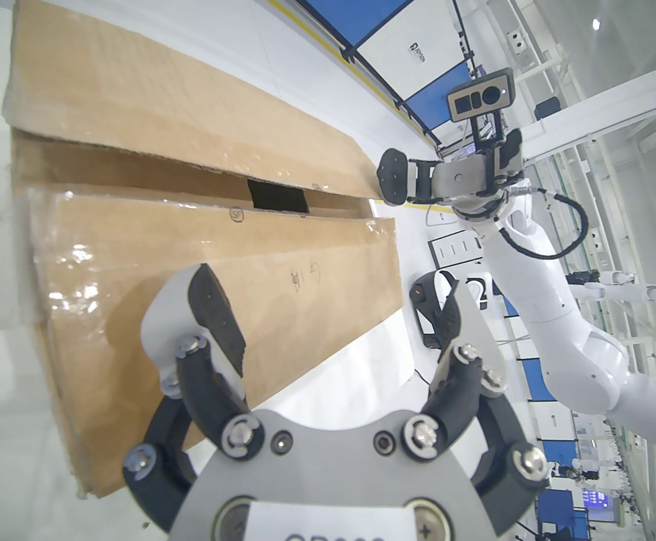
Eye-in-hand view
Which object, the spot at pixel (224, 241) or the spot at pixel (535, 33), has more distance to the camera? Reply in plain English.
The spot at pixel (535, 33) is the farther one.
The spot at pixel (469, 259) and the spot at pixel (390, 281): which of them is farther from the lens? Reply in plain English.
I think the spot at pixel (469, 259).
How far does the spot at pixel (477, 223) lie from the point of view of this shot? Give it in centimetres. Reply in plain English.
Approximately 32.8 cm.
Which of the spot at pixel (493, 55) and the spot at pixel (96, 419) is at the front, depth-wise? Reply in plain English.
Looks like the spot at pixel (96, 419).
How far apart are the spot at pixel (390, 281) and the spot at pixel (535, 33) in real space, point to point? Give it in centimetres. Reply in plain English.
Around 670.1 cm, point to point.
